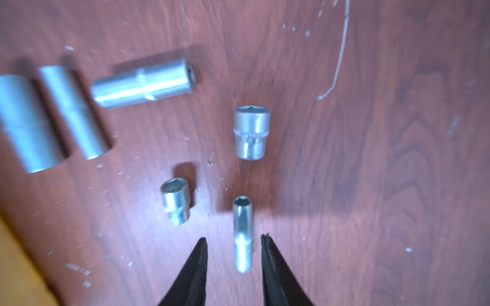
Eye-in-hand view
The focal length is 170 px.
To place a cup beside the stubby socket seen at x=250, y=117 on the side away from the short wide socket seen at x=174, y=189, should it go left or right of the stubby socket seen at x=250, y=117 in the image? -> right
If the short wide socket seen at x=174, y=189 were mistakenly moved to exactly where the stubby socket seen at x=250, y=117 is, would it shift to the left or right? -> right
